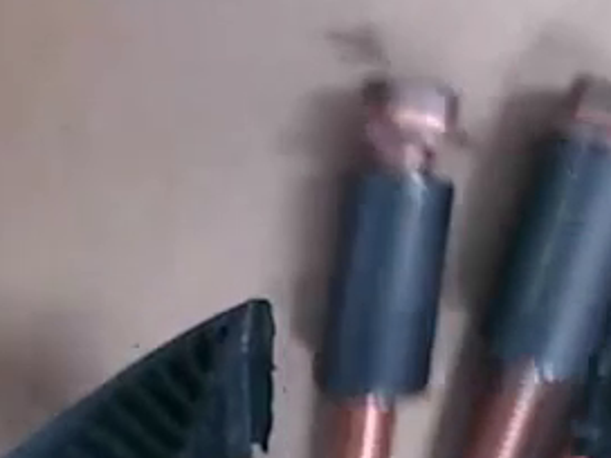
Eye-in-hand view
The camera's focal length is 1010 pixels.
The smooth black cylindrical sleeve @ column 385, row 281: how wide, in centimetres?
1.8 centimetres.
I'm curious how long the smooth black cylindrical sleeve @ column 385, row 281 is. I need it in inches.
1.4 inches.
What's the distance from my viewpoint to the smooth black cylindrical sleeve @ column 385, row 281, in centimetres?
16.3 centimetres.
